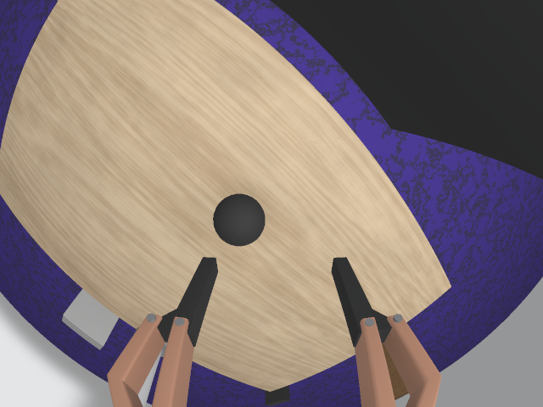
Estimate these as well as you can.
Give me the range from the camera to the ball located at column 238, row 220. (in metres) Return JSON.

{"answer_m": 0.222}

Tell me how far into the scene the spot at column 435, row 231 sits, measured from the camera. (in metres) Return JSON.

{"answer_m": 1.282}

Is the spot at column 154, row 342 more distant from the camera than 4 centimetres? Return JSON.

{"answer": true}

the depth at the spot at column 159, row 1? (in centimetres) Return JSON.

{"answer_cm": 17.3}

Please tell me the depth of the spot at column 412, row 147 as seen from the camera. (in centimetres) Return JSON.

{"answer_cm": 106.9}

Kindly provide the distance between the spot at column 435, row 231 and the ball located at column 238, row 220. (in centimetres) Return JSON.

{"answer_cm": 155.9}

